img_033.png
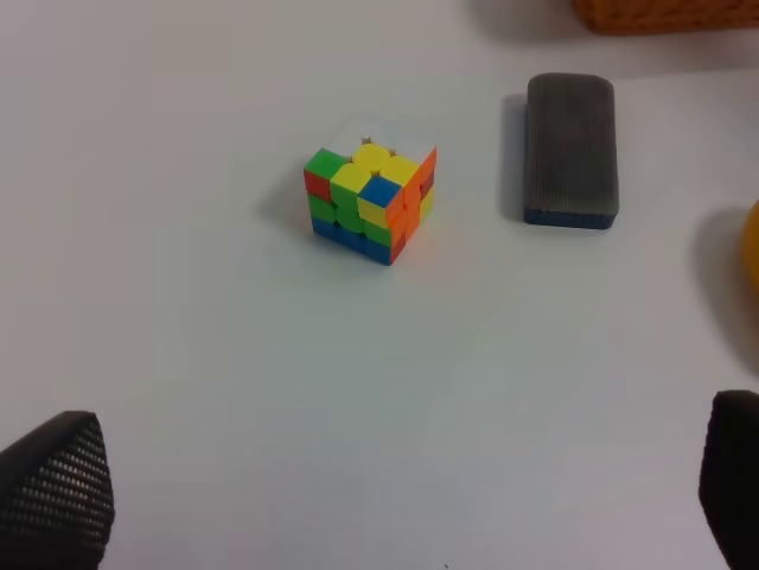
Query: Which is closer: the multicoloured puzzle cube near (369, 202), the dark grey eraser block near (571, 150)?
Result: the multicoloured puzzle cube
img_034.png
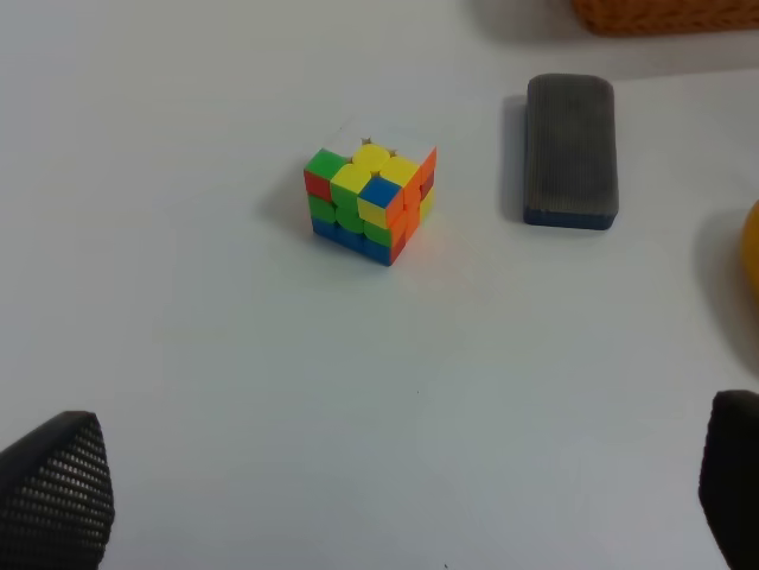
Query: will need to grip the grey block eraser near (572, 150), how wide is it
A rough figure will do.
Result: 5 centimeters
